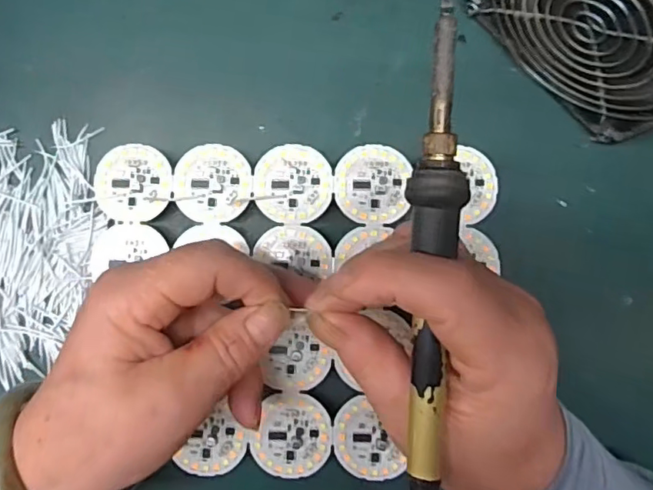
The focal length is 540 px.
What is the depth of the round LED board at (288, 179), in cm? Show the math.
Endpoints: (292, 144), (292, 225)
Real size ≈ 4.5 cm
Size in pixels = 225 - 144 = 81 px
Distance from the camera = focal length · real size / size in pixels = 540 · 4.5 / 81 = 30.0 cm
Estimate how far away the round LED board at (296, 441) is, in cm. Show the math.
Endpoints: (291, 393), (291, 479)
Real size ≈ 4.6 cm
Size in pixels = 479 - 393 = 86 px
Distance from the camera = focal length · real size / size in pixels = 540 · 4.6 / 86 = 28.9 cm
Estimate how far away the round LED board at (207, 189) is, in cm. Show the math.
Endpoints: (212, 144), (212, 224)
Real size ≈ 4.5 cm
Size in pixels = 224 - 144 = 80 px
Distance from the camera = focal length · real size / size in pixels = 540 · 4.5 / 80 = 30.4 cm
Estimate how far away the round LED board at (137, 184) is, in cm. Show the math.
Endpoints: (132, 143), (132, 223)
Real size ≈ 4.5 cm
Size in pixels = 223 - 143 = 80 px
Distance from the camera = focal length · real size / size in pixels = 540 · 4.5 / 80 = 30.4 cm
